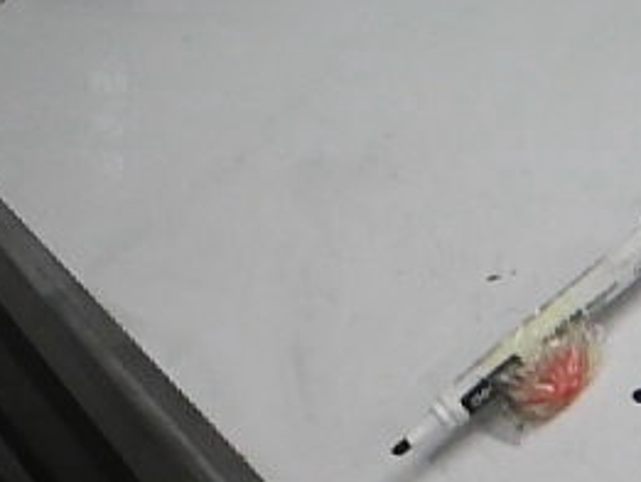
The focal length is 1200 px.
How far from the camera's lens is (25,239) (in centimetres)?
70.8

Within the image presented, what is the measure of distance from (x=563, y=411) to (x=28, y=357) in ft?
1.48

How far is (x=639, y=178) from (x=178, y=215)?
261 mm

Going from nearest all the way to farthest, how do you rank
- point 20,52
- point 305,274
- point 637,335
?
point 637,335, point 305,274, point 20,52

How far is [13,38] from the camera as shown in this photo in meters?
0.91

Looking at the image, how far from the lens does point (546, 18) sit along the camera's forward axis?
606 millimetres

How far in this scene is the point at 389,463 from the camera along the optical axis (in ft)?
1.52

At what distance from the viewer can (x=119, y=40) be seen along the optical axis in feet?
2.72

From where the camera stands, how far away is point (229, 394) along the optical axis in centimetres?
53.7

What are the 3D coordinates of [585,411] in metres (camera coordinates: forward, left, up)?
(0.430, -0.096, -0.062)

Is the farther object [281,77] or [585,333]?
[281,77]

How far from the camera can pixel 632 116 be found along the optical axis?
525 mm

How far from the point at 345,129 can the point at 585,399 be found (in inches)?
9.59

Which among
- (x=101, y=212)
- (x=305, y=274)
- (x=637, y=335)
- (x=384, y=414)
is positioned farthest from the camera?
(x=101, y=212)

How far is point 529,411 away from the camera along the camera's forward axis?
0.44 m

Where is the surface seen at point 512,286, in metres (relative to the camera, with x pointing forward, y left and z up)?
(0.493, -0.079, -0.019)

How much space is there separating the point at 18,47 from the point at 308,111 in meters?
0.32

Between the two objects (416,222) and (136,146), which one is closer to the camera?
(416,222)

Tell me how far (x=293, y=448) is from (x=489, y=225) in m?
0.13

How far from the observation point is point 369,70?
2.153ft

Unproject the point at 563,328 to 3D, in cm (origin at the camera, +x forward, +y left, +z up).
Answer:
(44.3, -9.1, -3.3)

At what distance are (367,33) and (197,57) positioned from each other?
0.414 feet

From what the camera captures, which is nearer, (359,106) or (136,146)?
(359,106)
